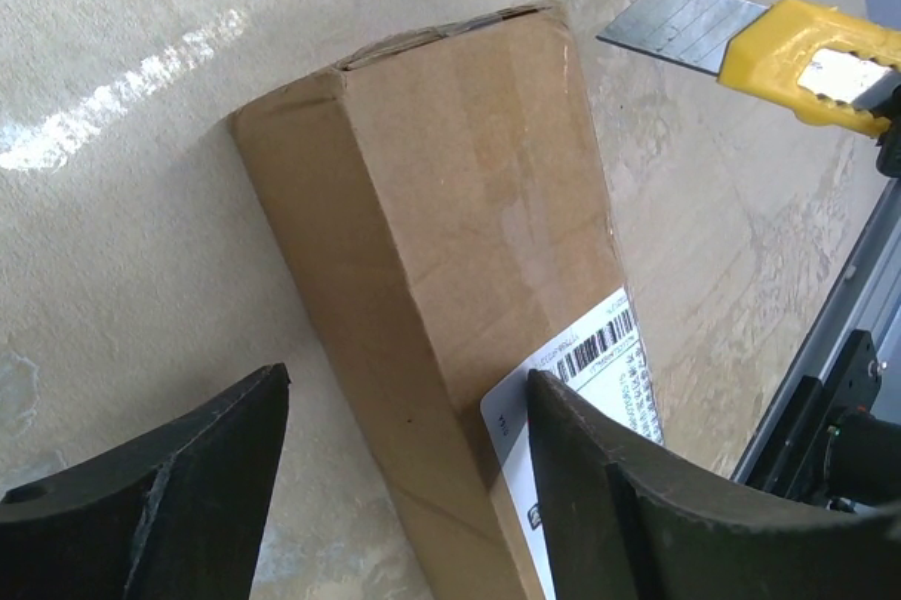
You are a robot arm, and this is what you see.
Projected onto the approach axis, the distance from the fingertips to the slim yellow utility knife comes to 1.9 inches.
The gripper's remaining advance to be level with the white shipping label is 0.6 inches.
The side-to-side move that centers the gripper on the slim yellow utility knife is 3.7 inches right.
